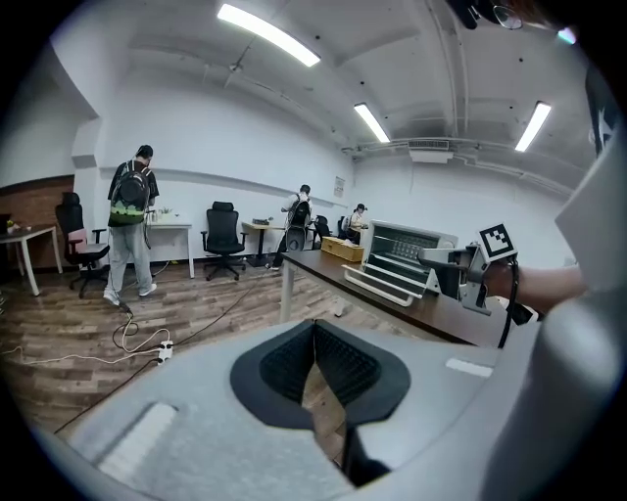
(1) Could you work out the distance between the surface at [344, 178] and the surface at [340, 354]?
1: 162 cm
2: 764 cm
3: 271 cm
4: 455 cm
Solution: 4: 455 cm
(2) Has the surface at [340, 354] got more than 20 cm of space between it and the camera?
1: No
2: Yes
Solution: 1: No
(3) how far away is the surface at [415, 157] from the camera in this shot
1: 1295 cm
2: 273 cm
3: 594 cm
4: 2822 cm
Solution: 2: 273 cm
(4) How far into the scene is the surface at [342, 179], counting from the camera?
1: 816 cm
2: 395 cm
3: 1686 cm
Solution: 2: 395 cm
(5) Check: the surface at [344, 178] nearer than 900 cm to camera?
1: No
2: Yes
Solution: 2: Yes
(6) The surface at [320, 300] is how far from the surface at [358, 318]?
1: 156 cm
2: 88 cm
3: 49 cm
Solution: 3: 49 cm
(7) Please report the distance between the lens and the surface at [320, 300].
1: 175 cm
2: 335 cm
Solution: 1: 175 cm
